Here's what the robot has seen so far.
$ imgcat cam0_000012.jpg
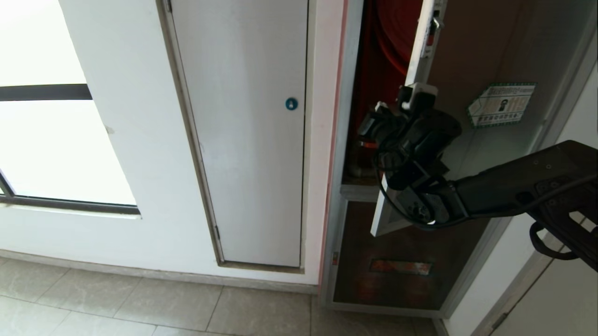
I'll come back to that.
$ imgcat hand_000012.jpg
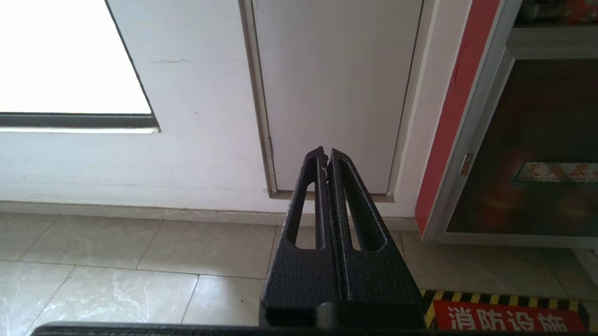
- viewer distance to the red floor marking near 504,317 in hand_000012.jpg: 1.14 m
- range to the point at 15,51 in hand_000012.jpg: 1.16 m
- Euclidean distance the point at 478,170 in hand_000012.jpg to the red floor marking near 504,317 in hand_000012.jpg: 0.62 m
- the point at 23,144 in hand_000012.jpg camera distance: 1.37 m
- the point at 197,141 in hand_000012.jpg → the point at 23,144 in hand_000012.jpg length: 0.85 m
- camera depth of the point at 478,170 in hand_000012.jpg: 0.98 m
